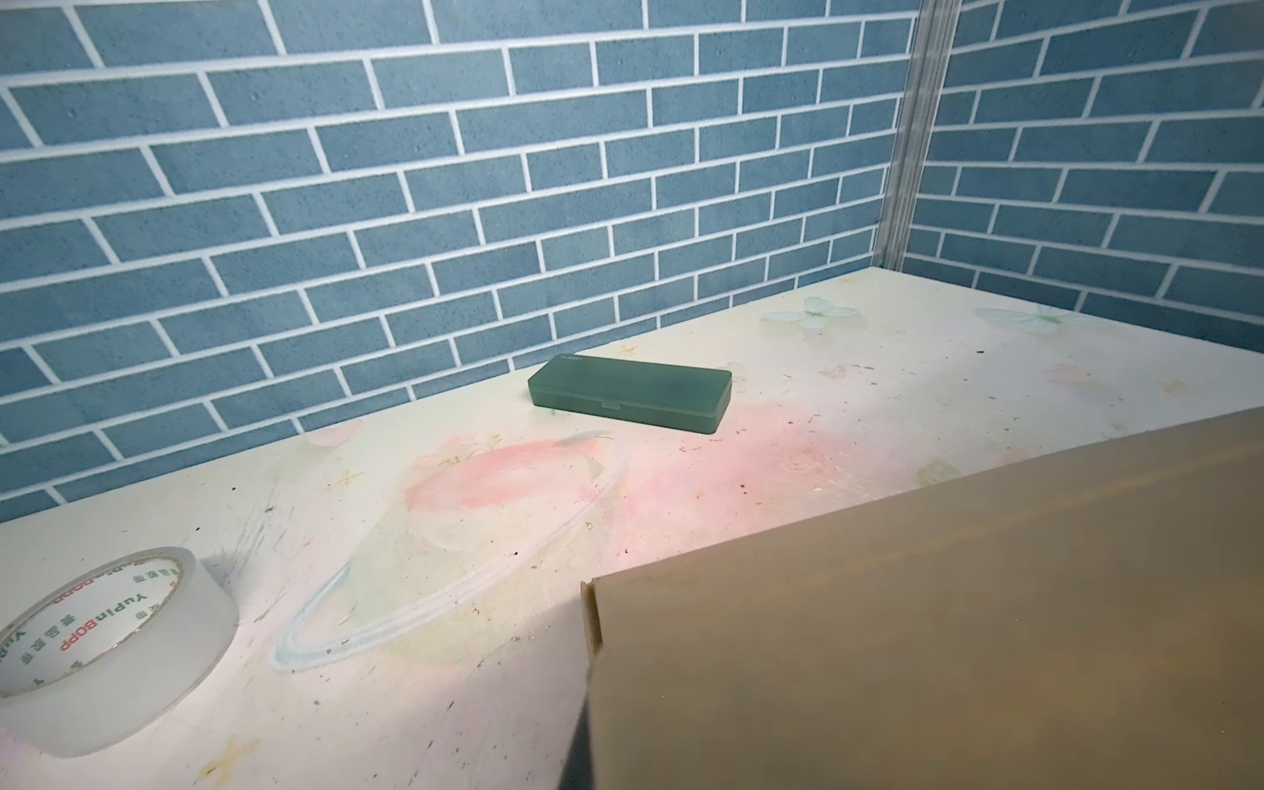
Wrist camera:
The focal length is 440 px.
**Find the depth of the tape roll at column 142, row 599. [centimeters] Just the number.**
28.3

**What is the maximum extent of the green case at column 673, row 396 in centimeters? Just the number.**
20.1

